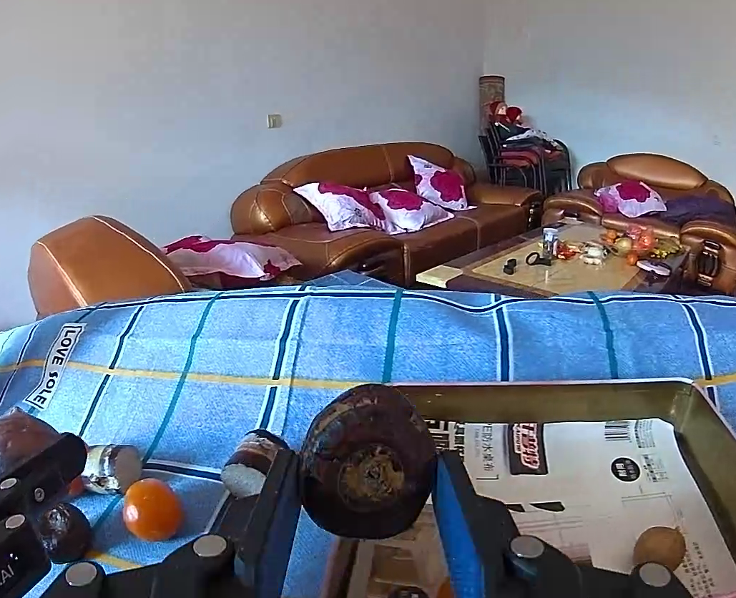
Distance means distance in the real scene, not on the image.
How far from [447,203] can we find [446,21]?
211.4cm

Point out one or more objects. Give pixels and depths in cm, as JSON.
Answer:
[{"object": "dark brown round fruit", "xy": [370, 474], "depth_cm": 10.8}, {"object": "small brown fruit", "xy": [658, 546], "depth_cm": 14.2}]

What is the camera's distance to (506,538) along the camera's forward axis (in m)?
0.074

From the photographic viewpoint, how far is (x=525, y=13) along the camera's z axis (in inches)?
138.86

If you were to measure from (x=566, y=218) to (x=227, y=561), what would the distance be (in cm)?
321.9

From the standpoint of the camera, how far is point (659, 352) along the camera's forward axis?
26.2 cm

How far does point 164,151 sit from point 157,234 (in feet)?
1.547

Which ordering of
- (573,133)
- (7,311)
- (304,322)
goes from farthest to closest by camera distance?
(573,133)
(7,311)
(304,322)

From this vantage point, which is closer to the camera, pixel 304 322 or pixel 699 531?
pixel 699 531

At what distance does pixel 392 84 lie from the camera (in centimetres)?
322.0

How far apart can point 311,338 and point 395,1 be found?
12.329 feet

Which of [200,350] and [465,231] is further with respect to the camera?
[465,231]

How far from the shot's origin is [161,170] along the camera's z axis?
215.8cm

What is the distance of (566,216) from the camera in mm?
2962

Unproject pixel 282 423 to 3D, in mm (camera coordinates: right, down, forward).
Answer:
(-57, 82, 280)

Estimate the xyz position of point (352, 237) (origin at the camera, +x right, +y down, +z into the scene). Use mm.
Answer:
(-70, -294, 2072)

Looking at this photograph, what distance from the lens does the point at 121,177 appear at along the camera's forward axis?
2001 mm

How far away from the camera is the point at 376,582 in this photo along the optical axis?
169mm
